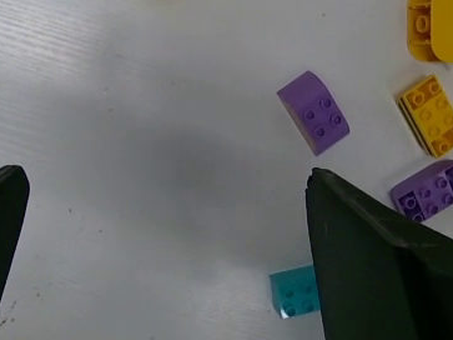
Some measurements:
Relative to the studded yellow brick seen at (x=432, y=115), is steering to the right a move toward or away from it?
toward
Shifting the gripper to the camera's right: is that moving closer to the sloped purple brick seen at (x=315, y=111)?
yes
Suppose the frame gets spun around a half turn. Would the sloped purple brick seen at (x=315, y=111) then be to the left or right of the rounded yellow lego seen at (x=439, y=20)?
right
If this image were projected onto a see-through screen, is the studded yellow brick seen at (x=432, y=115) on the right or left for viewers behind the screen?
left
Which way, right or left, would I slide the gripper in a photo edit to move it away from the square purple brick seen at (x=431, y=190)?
left
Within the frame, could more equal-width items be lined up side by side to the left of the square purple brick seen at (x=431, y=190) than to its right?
yes
